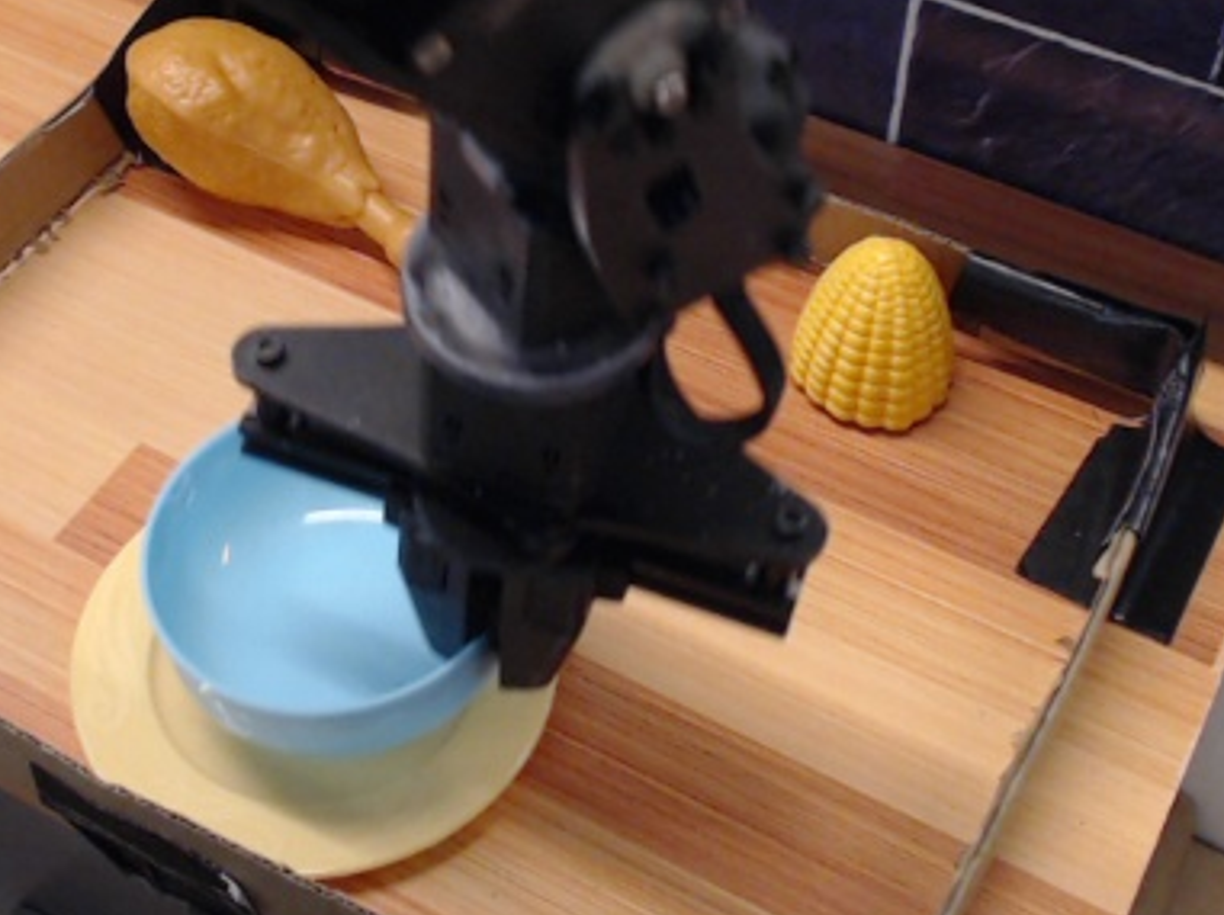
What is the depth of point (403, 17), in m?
0.210
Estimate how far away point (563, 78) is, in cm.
22.5
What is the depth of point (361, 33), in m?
0.209
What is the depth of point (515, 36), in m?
0.214
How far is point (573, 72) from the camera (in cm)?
22.5
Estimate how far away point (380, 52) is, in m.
0.209
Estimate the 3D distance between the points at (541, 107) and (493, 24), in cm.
1.9
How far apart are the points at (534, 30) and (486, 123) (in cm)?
1.5
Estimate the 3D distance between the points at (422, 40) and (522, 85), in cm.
1.7
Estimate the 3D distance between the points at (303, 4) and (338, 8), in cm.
0.4
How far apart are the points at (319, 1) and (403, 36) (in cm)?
1.1
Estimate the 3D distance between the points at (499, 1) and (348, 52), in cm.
1.7
